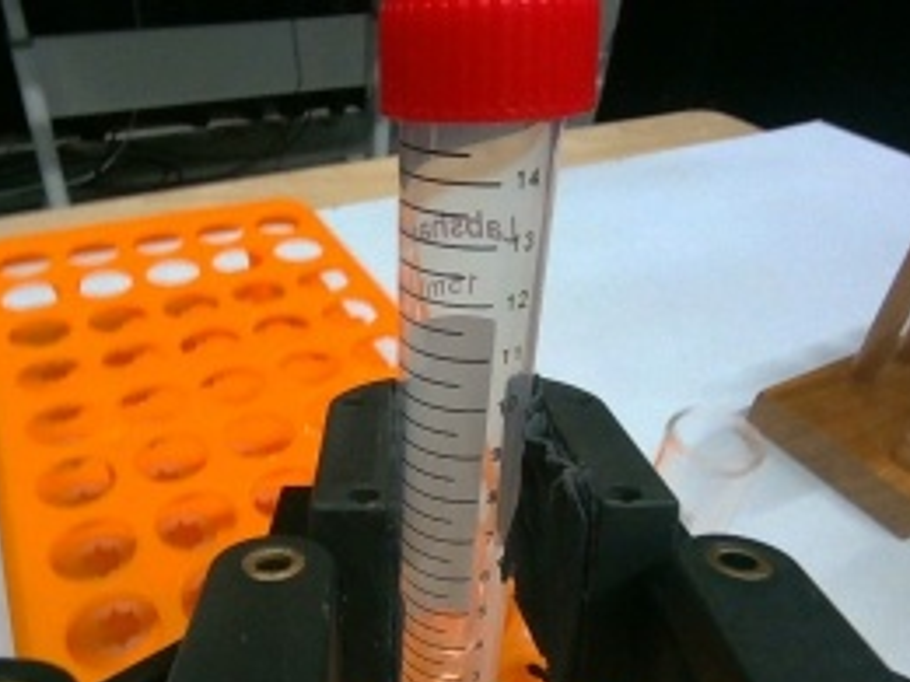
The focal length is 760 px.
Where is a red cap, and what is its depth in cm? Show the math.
Position in the image: (484, 61)
Opposite edges: (383, 61), (596, 61)
Apparent span = 596 − 383 = 213 px
True span ≈ 1.8 cm
Distance = focal length × true span / apparent span = 760 × 1.8 / 213 = 6.4 cm
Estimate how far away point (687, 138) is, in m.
0.578
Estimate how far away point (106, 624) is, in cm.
15.2
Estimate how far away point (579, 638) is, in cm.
7.6
